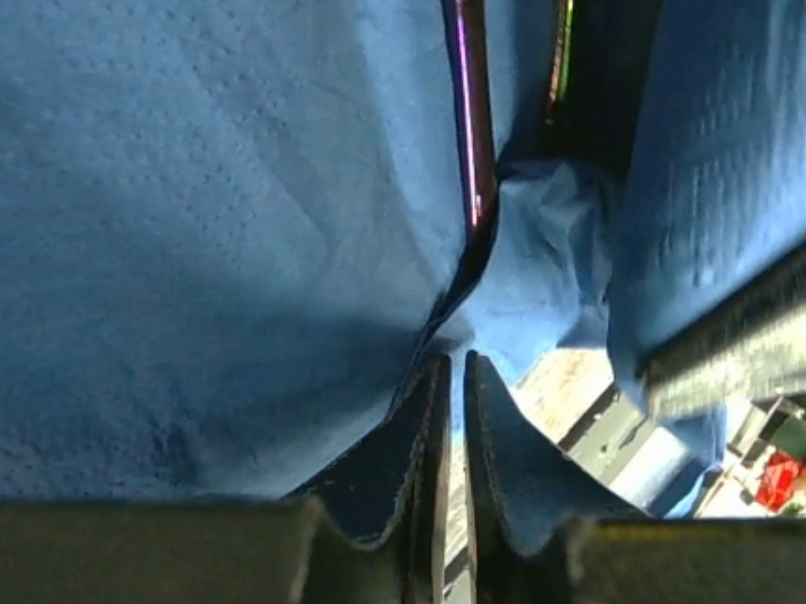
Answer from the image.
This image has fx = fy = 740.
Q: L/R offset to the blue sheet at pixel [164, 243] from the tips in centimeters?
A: 3.1 centimetres to the left.
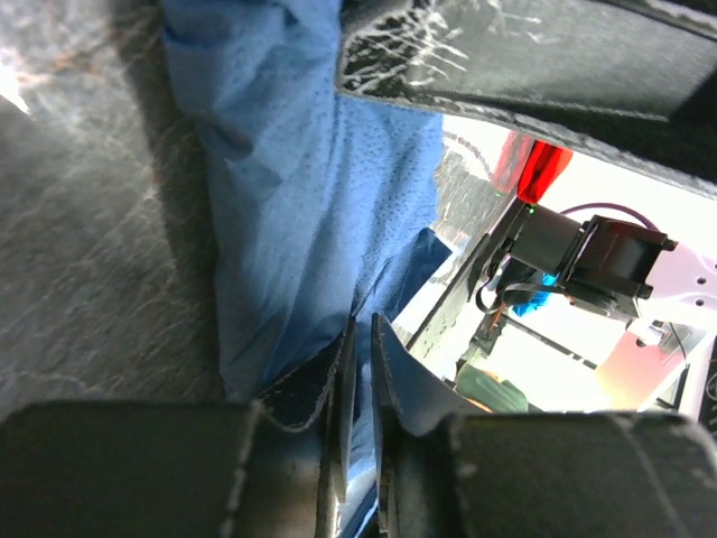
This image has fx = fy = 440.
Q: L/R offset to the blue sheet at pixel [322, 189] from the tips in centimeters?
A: 0.6 centimetres to the left.
